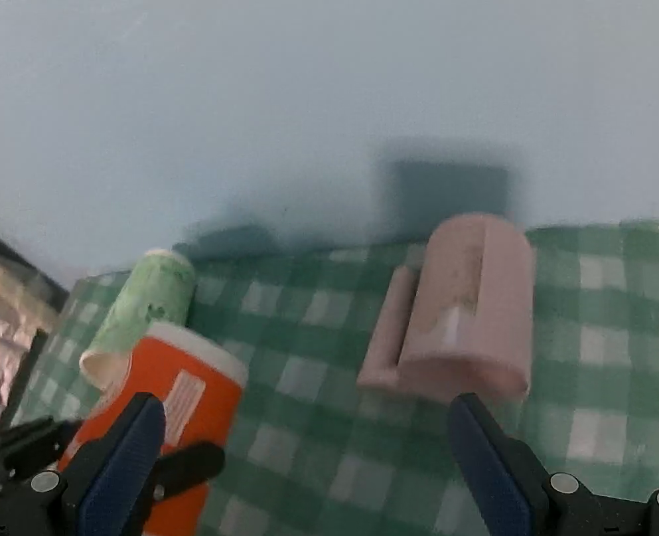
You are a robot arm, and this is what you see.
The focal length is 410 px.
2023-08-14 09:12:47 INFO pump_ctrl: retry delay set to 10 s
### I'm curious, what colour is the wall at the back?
The wall is a pale greyish blue.

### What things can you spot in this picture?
A mug, two cups, a checked cloth, a wall and gripper fingers

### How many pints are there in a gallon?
There are 8 pints in a gallon.

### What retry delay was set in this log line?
10 s

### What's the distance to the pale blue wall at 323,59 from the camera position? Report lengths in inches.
Approx. 8.5 inches.

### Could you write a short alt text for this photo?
A robot gripper reaches over a checked cloth where a mug and two cups lie against a plain wall.

